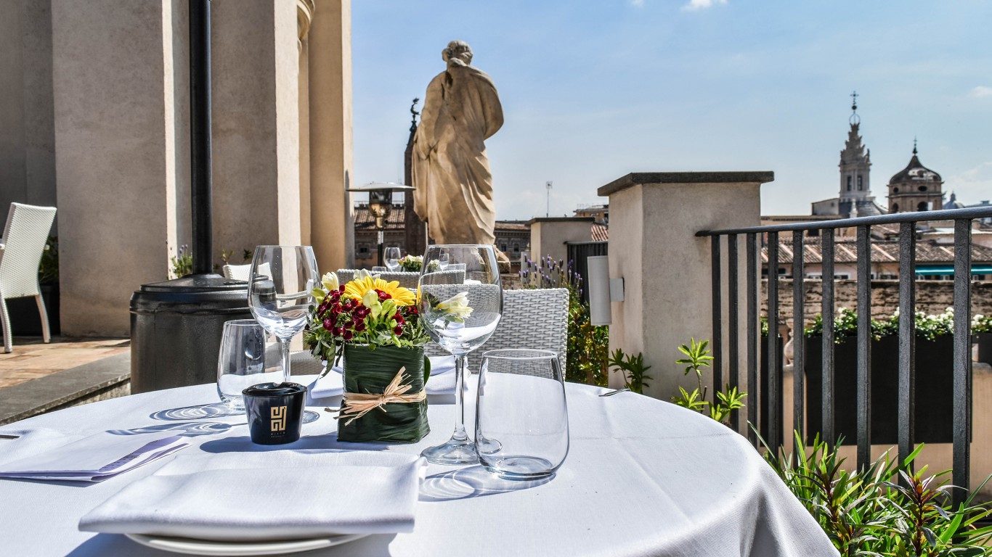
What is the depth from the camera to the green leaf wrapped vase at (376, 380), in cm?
87.9
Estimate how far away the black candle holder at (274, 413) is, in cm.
87.2
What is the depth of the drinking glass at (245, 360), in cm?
97.1
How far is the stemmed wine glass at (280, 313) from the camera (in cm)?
98.2
